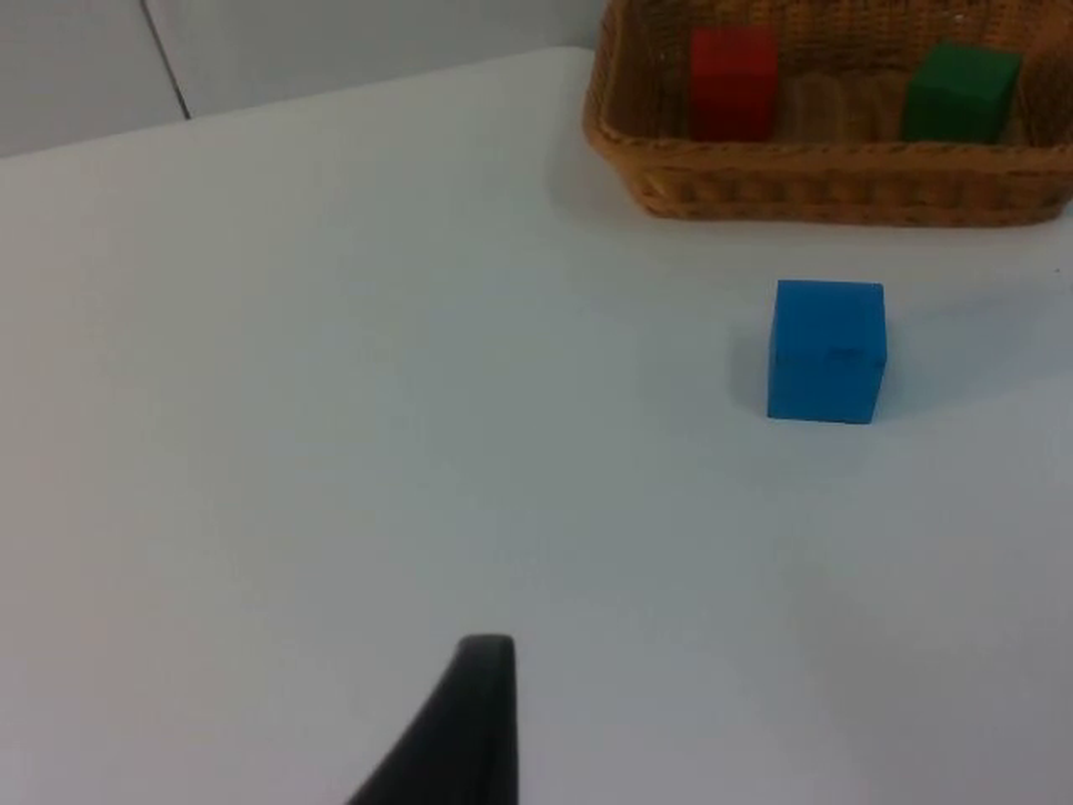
Input: Listing the green cube @ (959, 93) and the red cube @ (731, 59) by position from left to right, someone accidentally reversed the order. Which ended up last, the red cube @ (731, 59) or the green cube @ (959, 93)?
a) the red cube
b) the green cube
Output: a
Input: If someone said the green cube @ (959, 93) is to the right of the red cube @ (731, 59) in this photo, would they be wrong?
a) yes
b) no
Output: b
Input: A hand reaching in from which edge of the photo is less likely to knock the basket @ (832, 163), left or right?
a) right
b) left
Output: b
